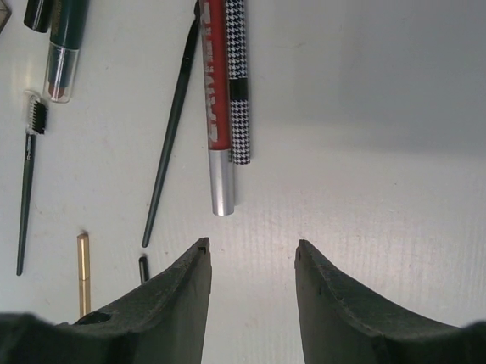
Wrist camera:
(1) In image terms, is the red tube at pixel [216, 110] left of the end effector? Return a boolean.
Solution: true
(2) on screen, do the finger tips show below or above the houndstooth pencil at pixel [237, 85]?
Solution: below
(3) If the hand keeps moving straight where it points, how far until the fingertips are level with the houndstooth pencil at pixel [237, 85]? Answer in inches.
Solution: about 3.4 in
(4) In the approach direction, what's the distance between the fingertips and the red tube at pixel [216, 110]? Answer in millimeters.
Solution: about 80 mm
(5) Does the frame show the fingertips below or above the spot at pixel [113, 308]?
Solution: above
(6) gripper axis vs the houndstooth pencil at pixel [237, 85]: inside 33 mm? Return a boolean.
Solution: true
